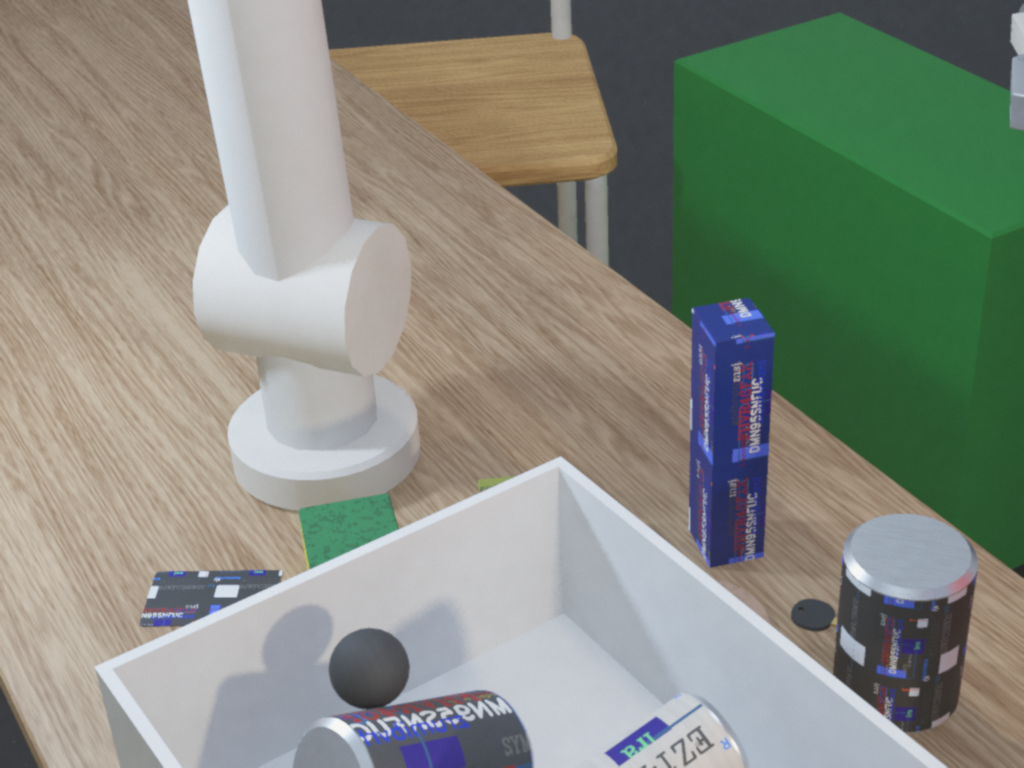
Camera distance of the ball at (369, 668)?
~85.9 centimetres
Camera distance of the key at (813, 615)?
~104.6 centimetres
Camera distance of the card at (200, 594)?
~109.4 centimetres
